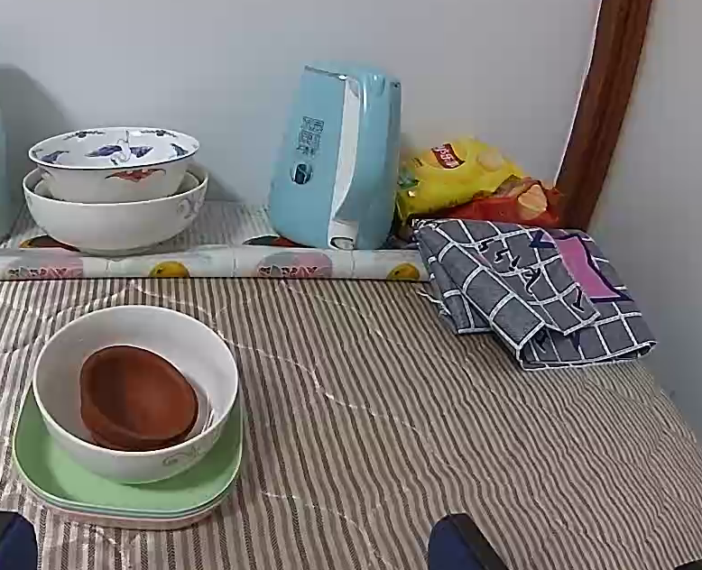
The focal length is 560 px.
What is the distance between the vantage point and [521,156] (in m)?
0.831

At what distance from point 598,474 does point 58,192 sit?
22.14 inches

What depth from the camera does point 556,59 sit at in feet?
2.494

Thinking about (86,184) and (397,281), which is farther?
(397,281)

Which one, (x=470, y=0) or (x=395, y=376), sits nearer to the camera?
(x=395, y=376)

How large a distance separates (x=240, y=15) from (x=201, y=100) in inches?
4.61

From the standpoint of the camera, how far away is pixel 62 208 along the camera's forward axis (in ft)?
1.488

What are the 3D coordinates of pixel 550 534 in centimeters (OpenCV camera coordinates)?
(15.5, 17.3, 36.2)

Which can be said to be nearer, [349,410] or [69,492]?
[69,492]

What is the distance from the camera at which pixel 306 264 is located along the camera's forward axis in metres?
0.561

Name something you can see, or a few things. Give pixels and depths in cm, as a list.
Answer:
- small brown bowl (139, 396): 31.2 cm
- folded checked cloth (534, 289): 59.6 cm
- blue kettle (337, 154): 56.6 cm
- white bowl (151, 452): 28.0 cm

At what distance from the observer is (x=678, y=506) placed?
0.420 meters

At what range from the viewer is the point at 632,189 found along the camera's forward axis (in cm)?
76.9

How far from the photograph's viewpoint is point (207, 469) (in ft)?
1.021

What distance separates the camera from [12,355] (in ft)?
1.261

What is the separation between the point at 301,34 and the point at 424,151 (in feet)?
0.724

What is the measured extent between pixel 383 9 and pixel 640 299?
536 mm

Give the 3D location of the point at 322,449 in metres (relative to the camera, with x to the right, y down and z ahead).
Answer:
(-0.019, 0.118, 0.387)
